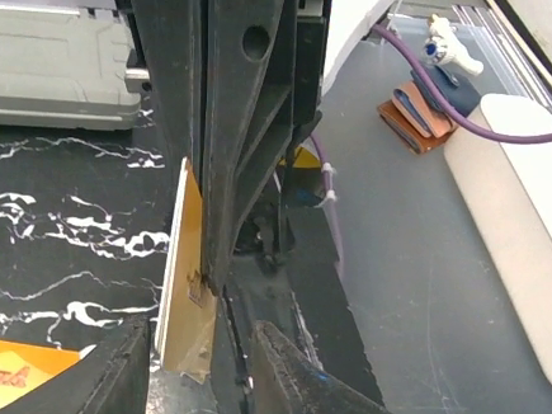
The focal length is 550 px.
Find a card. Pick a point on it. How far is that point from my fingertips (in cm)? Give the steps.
Where the fingertips would meet: pixel (196, 329), depth ≈ 14.9 cm
Card: pixel (187, 300), depth ≈ 16.2 cm
Ahead = object depth − fingertip depth = 16.2 − 14.9 = 1.3 cm
Right of the fingertips ≈ -0.3 cm
Down from the fingertips ≈ -0.7 cm
Total distance = √(ahead² + right² + down²) = √(1.3² + (-0.3)² + (-0.7)²) = 1.5 cm
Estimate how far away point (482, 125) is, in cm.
60.9
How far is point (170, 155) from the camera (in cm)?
17.4
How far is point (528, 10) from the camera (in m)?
2.548
